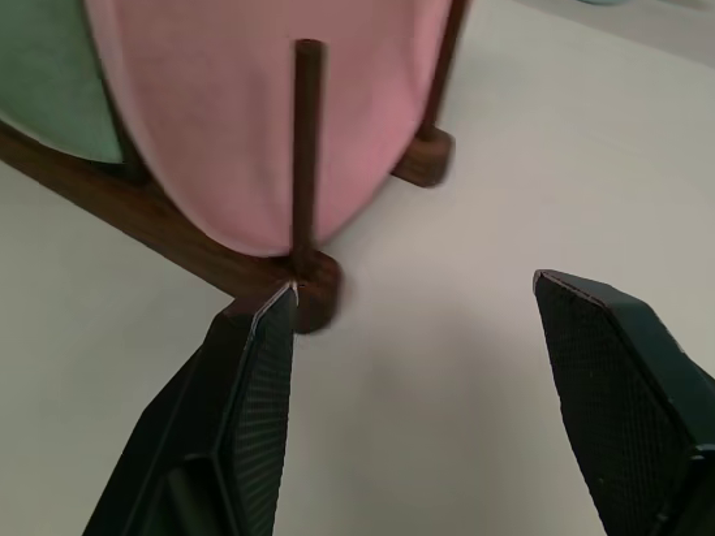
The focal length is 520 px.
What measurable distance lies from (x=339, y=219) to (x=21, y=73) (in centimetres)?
10.8

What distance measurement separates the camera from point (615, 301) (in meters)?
0.077

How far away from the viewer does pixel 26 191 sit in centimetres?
21.1

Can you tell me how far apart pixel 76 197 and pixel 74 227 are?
0.012 m

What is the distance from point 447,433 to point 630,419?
0.083 m

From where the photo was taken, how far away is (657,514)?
2.42 inches

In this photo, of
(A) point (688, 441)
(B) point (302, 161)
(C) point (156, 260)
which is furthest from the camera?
(C) point (156, 260)

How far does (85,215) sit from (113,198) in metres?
0.024

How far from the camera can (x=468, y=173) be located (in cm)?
24.6

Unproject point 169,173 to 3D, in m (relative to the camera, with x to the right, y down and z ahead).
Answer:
(-0.041, -0.021, 0.114)

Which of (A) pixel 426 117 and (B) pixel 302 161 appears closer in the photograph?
(B) pixel 302 161

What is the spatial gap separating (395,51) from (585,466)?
16.9 cm

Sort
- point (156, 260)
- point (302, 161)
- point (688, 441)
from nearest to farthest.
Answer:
point (688, 441), point (302, 161), point (156, 260)

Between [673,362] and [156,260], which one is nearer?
[673,362]

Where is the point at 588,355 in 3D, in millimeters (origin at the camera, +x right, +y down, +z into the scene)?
(35, 14, 78)

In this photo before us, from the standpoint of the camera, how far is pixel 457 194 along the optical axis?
234mm

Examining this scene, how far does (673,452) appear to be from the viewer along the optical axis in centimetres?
5.9

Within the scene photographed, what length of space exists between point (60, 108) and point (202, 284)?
7.2 centimetres

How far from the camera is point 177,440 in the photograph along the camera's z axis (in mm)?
61

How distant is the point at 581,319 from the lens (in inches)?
3.21

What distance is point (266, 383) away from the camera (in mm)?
75

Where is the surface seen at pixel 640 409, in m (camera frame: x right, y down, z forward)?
(0.036, 0.018, 0.064)

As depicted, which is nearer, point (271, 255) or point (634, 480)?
point (634, 480)
